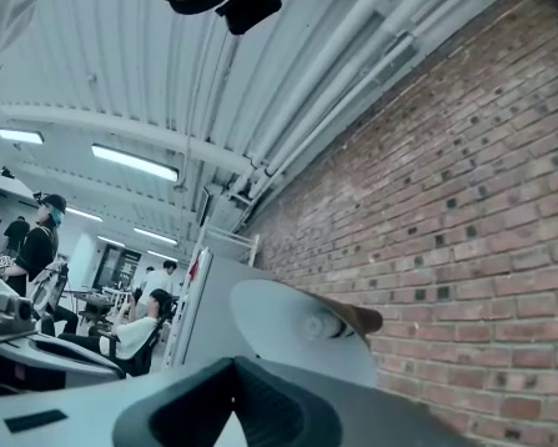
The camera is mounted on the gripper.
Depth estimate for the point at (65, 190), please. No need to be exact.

about 2.8 m

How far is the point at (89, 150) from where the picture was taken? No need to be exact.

about 2.1 m

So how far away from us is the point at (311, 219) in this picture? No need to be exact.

about 1.4 m

